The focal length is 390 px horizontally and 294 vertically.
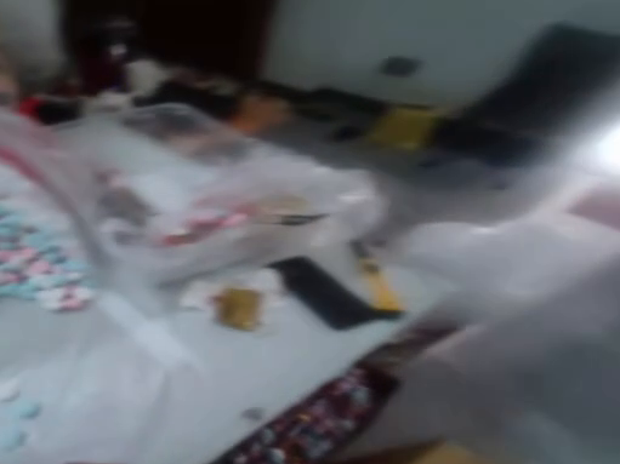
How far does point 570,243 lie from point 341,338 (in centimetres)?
248.4

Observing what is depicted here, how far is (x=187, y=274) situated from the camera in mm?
550

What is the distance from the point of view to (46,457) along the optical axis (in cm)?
27.1

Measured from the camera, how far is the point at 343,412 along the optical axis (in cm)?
69.6

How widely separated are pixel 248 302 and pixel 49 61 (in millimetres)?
1406

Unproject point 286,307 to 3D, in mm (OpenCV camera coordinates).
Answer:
(-25, 136, 565)

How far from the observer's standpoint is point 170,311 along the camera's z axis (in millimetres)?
497

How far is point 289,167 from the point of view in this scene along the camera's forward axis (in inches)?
26.64

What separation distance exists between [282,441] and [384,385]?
0.877 ft

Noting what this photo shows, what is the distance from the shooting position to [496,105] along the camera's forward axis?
2.850 m

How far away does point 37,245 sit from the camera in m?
0.476

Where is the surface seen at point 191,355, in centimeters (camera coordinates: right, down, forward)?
(-12.9, 19.6, 44.6)

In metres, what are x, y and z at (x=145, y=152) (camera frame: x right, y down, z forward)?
(-0.336, -0.238, 0.845)

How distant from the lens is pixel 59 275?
466 mm

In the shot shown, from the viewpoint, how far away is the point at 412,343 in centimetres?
97.2

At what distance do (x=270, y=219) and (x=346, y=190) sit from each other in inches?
6.75
